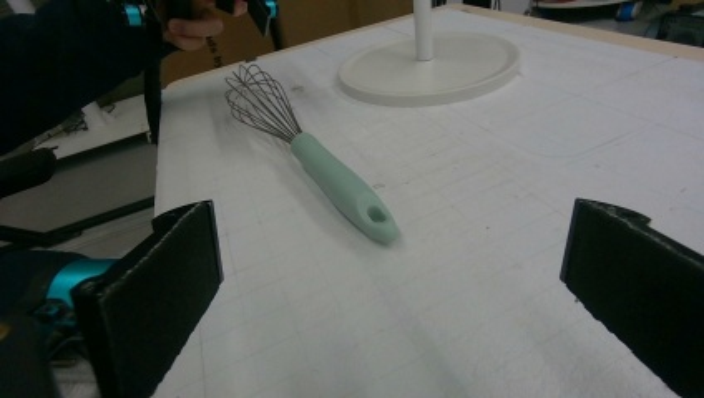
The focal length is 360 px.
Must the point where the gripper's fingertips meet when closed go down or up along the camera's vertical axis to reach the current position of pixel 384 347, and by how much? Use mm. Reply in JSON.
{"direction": "down", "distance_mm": 60}

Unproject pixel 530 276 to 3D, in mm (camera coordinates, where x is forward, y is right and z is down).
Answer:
(182, 91, 39)

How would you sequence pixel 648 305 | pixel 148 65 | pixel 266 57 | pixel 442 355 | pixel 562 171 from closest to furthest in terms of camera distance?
pixel 648 305 < pixel 442 355 < pixel 562 171 < pixel 148 65 < pixel 266 57

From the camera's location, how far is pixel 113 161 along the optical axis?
179.0cm

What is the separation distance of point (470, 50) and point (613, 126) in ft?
0.66

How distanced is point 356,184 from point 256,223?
0.255 ft

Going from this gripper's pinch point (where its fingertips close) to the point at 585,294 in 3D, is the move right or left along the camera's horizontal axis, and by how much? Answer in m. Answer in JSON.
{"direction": "right", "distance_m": 0.047}

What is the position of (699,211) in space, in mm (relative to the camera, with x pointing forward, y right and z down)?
(195, 190, 6)

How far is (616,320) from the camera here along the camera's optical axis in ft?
0.25

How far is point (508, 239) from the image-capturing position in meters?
0.20

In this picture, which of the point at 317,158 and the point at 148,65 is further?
the point at 148,65

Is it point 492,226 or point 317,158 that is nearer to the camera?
point 492,226

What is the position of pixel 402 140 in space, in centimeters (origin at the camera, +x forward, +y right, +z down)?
(31.0, 4.5, -5.1)

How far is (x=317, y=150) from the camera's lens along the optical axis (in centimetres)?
26.9

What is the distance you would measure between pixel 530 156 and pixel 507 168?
23mm

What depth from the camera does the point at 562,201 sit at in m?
0.22

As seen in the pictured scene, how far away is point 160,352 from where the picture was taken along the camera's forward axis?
0.06 metres

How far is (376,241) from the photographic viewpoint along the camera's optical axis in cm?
22.0

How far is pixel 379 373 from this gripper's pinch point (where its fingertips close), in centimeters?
8.1

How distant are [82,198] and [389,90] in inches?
67.04

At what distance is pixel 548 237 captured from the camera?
19.9cm

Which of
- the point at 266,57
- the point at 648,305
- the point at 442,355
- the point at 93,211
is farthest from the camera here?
the point at 93,211

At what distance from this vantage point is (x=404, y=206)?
0.790ft

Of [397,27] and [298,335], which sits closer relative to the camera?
[298,335]

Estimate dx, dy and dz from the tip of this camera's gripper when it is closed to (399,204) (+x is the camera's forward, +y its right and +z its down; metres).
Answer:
(0.131, 0.024, -0.005)

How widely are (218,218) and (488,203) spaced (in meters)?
0.19

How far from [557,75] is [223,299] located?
1.205 ft
